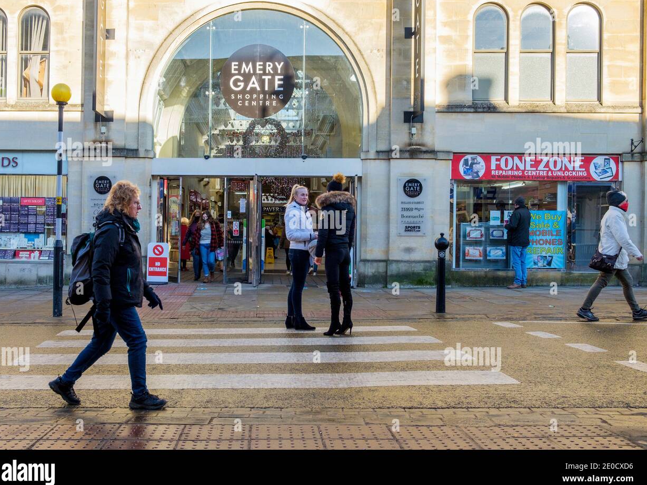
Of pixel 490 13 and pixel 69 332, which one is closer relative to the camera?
pixel 69 332

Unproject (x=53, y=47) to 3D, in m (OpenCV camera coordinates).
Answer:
(-6.57, -4.75, 15.28)

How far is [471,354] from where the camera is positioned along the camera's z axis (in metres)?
7.06

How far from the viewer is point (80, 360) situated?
4985 mm

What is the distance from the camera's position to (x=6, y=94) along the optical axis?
15.5m

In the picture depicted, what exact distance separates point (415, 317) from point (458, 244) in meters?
5.84

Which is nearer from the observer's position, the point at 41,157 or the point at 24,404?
the point at 24,404

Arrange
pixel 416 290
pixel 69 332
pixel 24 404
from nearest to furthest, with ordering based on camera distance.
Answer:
pixel 24 404 < pixel 69 332 < pixel 416 290

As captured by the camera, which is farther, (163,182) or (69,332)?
(163,182)

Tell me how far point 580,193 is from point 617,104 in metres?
2.30

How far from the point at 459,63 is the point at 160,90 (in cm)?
747

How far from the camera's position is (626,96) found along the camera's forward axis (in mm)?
15526

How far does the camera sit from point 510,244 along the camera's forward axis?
15.0 meters

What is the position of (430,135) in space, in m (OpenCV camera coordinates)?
(2.60, -2.59, 15.28)

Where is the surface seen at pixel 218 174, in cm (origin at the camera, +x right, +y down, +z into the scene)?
(-259, -168, 1544)

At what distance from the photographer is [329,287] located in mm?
8350

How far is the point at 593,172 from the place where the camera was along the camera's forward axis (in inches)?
612

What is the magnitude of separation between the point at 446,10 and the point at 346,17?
2450 mm

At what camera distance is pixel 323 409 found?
4932 millimetres

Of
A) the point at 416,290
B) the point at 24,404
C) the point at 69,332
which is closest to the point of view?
the point at 24,404

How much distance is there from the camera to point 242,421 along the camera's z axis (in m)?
4.57

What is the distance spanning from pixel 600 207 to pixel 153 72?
11.6 metres

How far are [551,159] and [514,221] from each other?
1.98 meters
